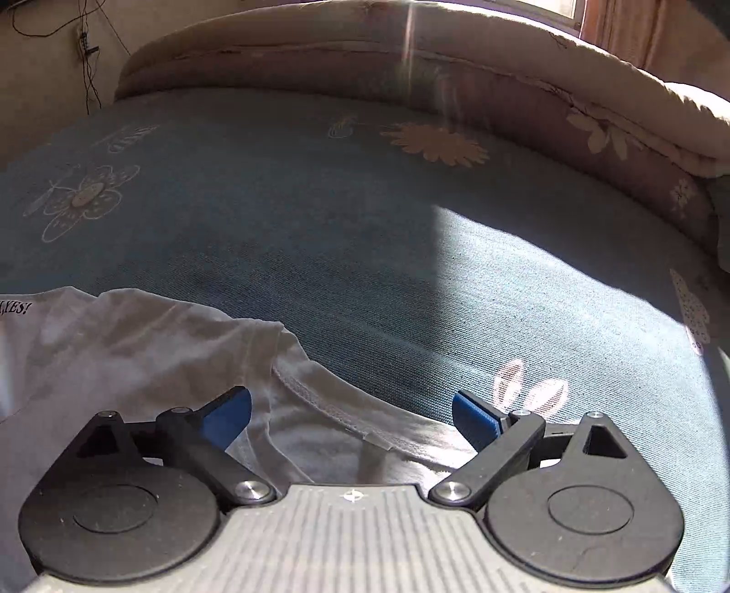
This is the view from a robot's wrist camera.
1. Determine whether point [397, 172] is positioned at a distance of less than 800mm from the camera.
yes
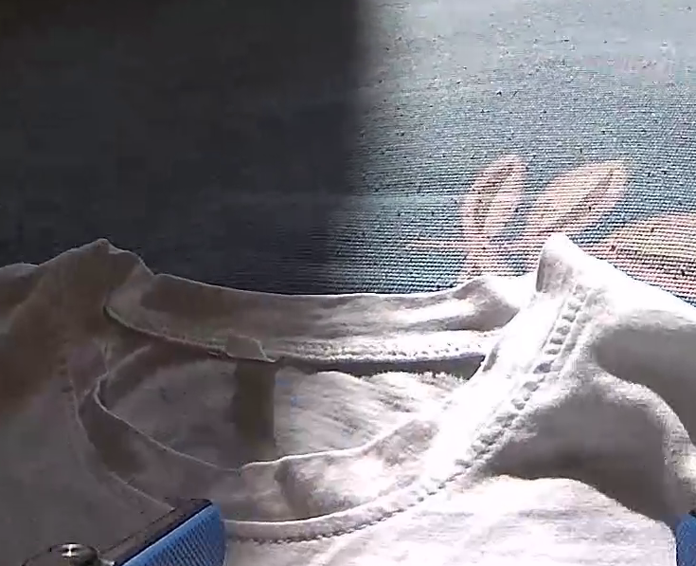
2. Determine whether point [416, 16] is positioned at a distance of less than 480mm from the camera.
yes
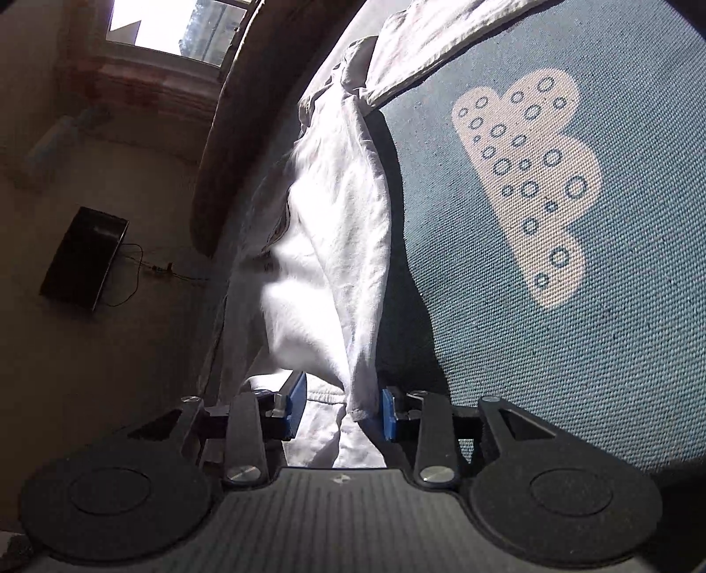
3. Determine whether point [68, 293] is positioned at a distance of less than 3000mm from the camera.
yes
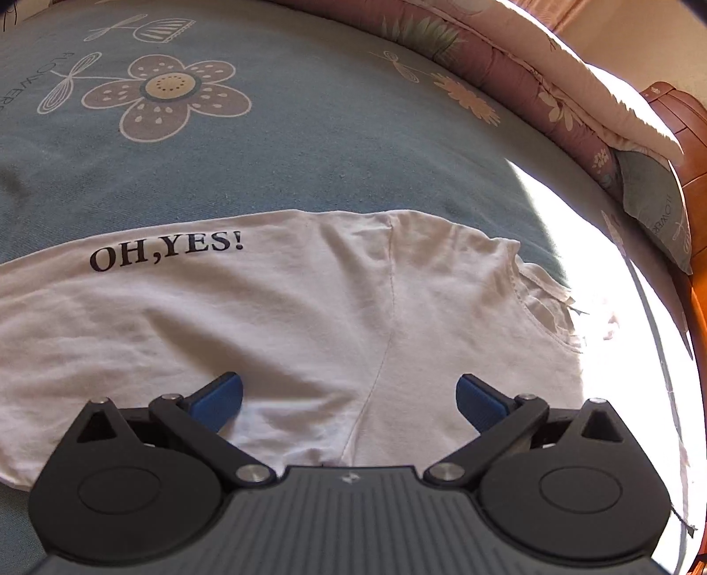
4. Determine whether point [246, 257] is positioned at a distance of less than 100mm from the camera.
no
